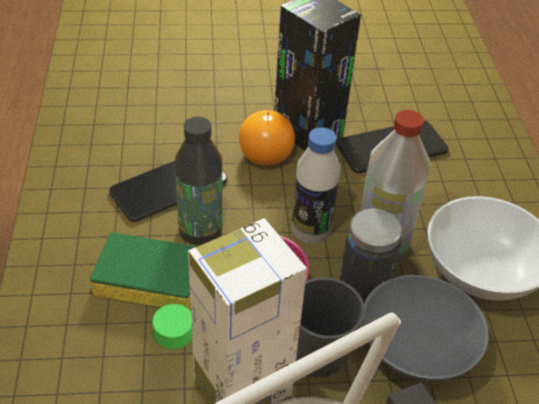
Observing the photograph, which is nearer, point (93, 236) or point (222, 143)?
point (93, 236)

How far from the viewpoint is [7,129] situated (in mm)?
2338

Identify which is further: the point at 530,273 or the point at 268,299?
the point at 530,273

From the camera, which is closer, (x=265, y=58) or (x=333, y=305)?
(x=333, y=305)

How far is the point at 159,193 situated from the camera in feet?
3.217

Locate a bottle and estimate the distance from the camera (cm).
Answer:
(316,188), 87.5 cm

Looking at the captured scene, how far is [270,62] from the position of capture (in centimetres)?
120.9

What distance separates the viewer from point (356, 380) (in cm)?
64.8

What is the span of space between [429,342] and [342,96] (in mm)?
360

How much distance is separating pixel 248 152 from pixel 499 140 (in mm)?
370

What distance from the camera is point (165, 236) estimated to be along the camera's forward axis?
93.9 centimetres

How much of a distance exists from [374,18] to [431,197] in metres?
0.437

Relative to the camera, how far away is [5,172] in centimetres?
220.3

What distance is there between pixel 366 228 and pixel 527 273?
224 millimetres

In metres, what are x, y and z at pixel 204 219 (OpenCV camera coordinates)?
(-0.077, 0.020, 0.900)

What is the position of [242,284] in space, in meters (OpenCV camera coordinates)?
(-0.022, 0.068, 0.630)

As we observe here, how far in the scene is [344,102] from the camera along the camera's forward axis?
104.0cm

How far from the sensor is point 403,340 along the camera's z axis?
842 millimetres

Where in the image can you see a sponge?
[142,271]
